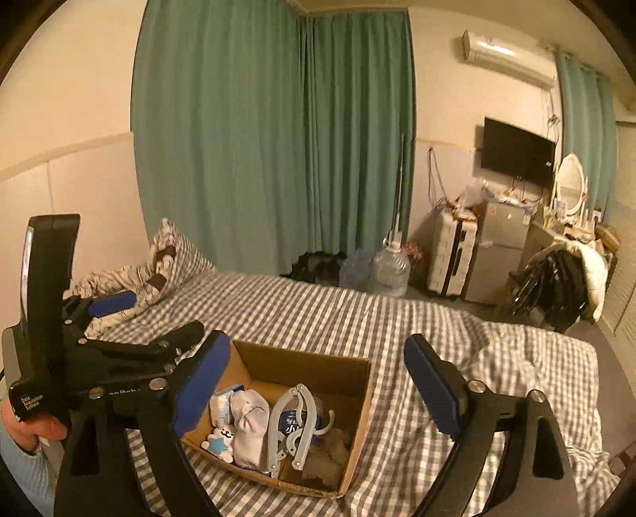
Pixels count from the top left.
Find the real distance, not the image one, between the blue star @ (219, 447) and the surface at (299, 102). Use millimetres. Number only.

2225

Out of the small blue-and-white carton @ (223, 406) and the surface at (142, 328), which is closer in?

small blue-and-white carton @ (223, 406)

distance from camera to the blue star @ (219, 447)? Use millimetres. Number only.

256

how far is the surface at (318, 166) from the small blue-and-white carton @ (223, 406) in real life
Use millimetres. Number only.

2129

At what distance from the camera does the surface at (502, 255) appear? Use millimetres. Number only.

1422

depth check: the surface at (318, 166) vs the surface at (299, 102), which is farther

surface at (318, 166)

